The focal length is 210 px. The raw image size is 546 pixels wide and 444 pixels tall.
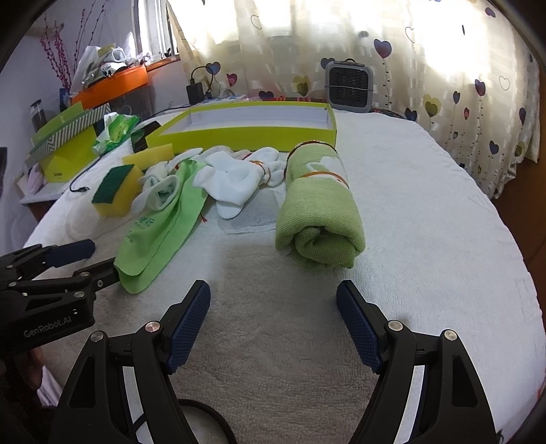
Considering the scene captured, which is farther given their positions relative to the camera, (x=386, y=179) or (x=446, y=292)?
(x=386, y=179)

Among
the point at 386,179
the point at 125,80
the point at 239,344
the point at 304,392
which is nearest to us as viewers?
the point at 304,392

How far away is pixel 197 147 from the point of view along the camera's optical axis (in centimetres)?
26.2

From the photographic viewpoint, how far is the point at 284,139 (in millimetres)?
238

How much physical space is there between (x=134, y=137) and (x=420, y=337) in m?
0.542

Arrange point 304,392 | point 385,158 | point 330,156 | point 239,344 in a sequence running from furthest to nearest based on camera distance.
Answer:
1. point 385,158
2. point 330,156
3. point 239,344
4. point 304,392

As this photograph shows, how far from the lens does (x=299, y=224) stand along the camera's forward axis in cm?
10.8

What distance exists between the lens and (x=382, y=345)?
62mm

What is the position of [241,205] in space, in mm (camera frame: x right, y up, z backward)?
(-24, 18, -162)

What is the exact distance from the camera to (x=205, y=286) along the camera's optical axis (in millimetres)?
109

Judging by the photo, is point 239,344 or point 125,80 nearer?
point 239,344

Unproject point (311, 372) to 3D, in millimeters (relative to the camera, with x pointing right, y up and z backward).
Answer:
(21, -74, -88)

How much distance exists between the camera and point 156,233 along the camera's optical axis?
0.153 metres

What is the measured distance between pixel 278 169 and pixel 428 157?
0.257 m

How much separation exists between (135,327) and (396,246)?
0.643ft

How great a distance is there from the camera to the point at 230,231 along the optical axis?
0.530ft

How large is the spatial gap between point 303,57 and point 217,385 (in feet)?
2.262

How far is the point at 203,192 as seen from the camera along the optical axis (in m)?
0.170

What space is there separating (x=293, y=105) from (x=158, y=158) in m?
0.246

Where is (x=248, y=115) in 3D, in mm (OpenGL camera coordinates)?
(-43, 213, -351)

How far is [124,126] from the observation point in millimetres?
404

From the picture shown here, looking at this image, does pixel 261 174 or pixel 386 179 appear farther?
pixel 386 179

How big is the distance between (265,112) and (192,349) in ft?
1.228
